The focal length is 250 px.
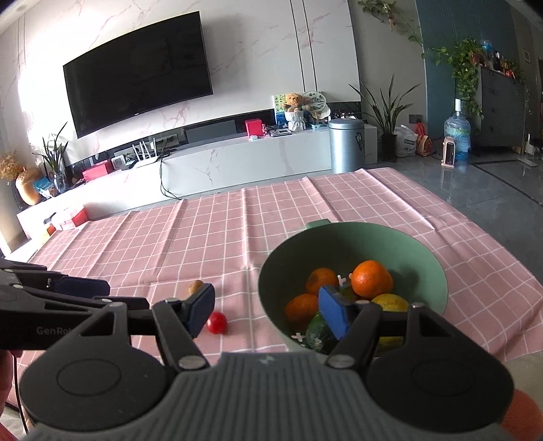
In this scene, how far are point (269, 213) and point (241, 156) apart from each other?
131.0 centimetres

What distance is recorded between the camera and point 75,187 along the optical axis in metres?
1.684

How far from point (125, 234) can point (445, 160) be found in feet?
7.335

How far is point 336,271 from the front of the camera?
33.5 centimetres

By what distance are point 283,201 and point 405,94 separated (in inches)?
81.91

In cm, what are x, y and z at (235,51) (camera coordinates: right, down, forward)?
(-24.4, -132.6, 156.3)

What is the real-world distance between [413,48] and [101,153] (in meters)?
2.974

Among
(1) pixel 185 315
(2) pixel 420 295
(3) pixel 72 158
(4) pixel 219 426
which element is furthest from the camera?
(3) pixel 72 158

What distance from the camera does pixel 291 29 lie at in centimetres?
151.0

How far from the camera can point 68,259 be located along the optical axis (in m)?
0.499

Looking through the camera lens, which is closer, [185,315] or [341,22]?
[185,315]

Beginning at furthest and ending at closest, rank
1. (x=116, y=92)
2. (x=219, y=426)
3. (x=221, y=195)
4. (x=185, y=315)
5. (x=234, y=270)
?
(x=116, y=92) → (x=221, y=195) → (x=234, y=270) → (x=185, y=315) → (x=219, y=426)

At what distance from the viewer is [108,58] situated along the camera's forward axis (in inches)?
52.00

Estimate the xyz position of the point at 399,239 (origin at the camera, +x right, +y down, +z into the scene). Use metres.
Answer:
(0.162, 0.013, 0.282)

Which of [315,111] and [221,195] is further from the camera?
[315,111]

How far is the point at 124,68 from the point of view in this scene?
4.575ft

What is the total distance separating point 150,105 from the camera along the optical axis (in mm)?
1589

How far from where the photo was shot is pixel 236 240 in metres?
0.468

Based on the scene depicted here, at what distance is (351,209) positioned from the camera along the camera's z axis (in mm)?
504

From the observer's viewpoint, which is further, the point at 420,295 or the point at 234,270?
the point at 234,270

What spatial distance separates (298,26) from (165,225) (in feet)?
6.141

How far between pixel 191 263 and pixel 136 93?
1.747 m

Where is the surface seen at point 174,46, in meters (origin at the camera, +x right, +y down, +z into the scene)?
(-0.663, -1.300, 1.390)
